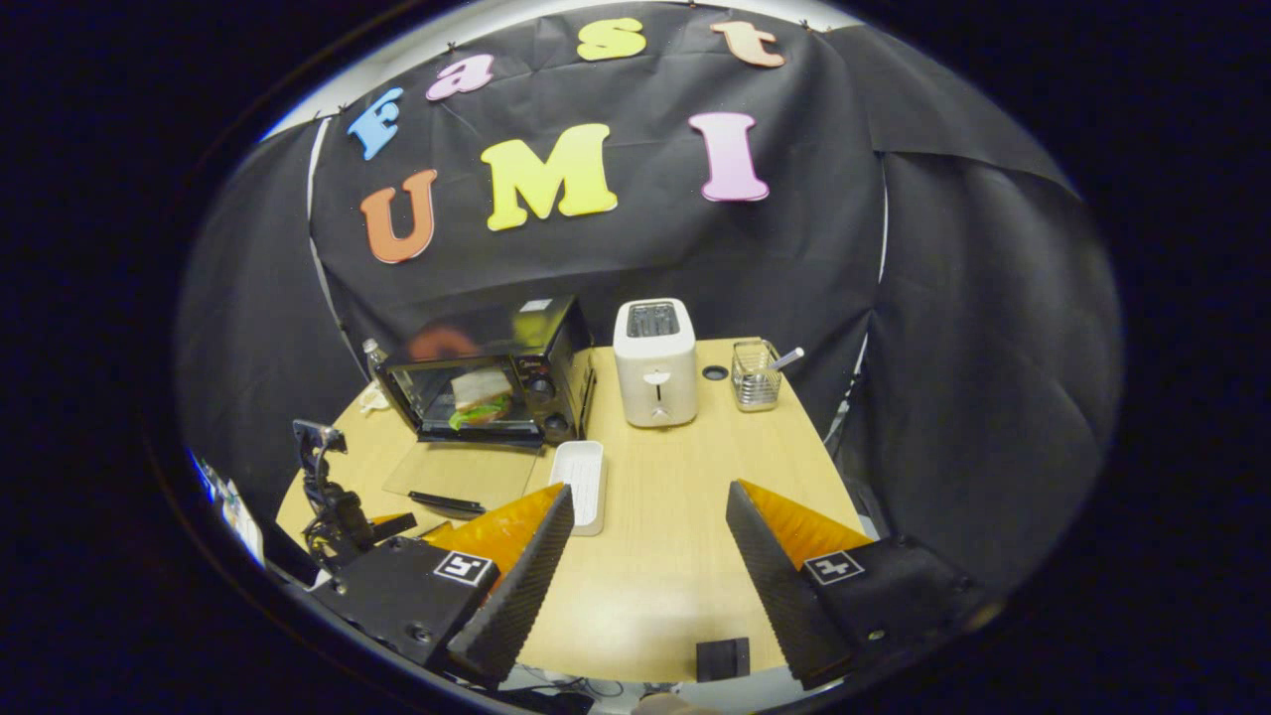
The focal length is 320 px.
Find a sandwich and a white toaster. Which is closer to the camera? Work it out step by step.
Sandwich: pixel (483, 388), depth ~ 54.1 cm
White toaster: pixel (655, 341), depth ~ 46.3 cm
Comparison: 46.3 < 54.1
Answer: white toaster
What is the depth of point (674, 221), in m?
0.700
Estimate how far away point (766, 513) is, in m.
0.105
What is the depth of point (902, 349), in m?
0.635
